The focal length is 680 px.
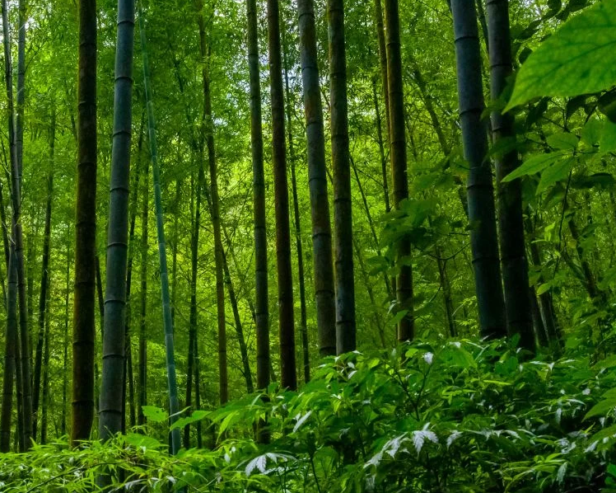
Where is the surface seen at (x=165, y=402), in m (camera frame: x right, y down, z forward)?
(-2.31, 2.52, 10.90)

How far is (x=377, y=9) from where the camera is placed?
5391mm

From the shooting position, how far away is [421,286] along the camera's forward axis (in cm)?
875

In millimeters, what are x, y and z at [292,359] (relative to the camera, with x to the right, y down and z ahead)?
(-82, 604, 3661)

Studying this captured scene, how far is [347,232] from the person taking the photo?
337 centimetres

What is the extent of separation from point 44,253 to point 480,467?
25.1 feet

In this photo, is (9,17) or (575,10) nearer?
(575,10)

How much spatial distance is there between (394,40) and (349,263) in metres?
1.23

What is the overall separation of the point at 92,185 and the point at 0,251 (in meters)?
8.95

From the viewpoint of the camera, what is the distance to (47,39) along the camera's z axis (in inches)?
268

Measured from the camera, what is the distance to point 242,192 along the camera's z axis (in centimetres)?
1026

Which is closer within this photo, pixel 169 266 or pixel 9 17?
pixel 9 17

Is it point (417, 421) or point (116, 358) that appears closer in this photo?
point (417, 421)

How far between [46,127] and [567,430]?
6812mm

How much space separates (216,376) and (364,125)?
17.0 feet

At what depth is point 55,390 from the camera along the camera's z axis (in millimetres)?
10993

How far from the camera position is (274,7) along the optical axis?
4.28 m

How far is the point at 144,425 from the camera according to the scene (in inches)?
93.5

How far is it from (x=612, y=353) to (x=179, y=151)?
6687mm

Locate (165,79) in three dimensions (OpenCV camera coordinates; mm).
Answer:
(-1459, -1709, 7027)

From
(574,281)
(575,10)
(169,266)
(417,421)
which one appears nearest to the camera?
(575,10)

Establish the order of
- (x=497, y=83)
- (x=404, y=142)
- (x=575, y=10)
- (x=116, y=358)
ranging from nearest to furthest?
(x=575, y=10)
(x=497, y=83)
(x=116, y=358)
(x=404, y=142)

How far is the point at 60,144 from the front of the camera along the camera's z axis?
27.7 feet
